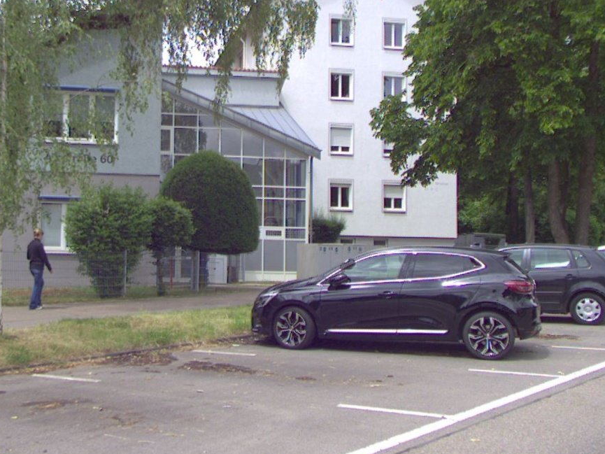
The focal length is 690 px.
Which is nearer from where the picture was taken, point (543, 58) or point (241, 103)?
point (543, 58)

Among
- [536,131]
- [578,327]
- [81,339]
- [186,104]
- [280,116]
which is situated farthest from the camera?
[280,116]

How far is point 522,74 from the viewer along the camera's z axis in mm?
21506

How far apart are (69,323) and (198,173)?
31.5 ft

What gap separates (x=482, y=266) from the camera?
970 centimetres

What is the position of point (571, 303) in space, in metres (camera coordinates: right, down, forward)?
(4.82, 1.36, 13.90)

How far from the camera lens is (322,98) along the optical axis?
113ft

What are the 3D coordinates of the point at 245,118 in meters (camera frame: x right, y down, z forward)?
(-2.24, -4.06, 27.02)

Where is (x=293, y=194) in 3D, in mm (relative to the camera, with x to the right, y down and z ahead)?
(-449, -1296, 29830)

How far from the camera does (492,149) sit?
2718 centimetres

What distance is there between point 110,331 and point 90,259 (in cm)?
692

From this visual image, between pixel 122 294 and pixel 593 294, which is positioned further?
pixel 122 294

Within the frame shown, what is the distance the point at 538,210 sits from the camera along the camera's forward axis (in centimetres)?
3835

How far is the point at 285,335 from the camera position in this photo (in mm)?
10225

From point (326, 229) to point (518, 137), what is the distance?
1156 centimetres

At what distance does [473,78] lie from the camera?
2725cm

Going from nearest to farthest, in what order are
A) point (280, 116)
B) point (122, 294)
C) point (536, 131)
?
point (122, 294) < point (536, 131) < point (280, 116)

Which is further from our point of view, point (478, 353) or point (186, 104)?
point (186, 104)

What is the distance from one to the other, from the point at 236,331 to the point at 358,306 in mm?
2302

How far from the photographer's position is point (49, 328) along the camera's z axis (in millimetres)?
10104

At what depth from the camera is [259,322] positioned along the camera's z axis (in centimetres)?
1052

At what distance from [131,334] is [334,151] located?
83.4ft

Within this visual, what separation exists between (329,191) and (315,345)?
24.4 m
